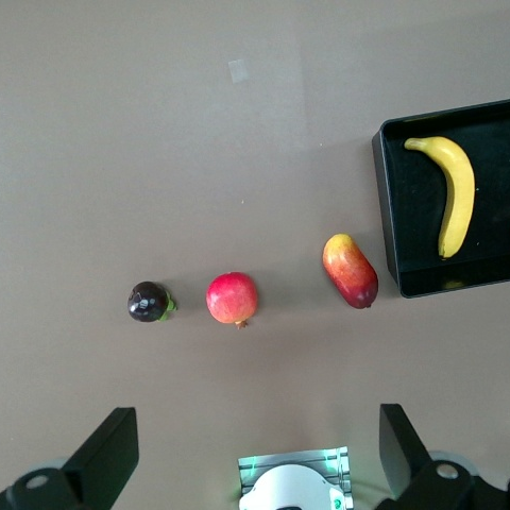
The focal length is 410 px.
Which side, left or right, should the arm veer to deliberately nudge the black box at (391,211)?
right
If you swept your gaze across the photo from one side edge to the other, which edge, right or left, should you start from to reach the black box at (391,211) as early as possible?
right
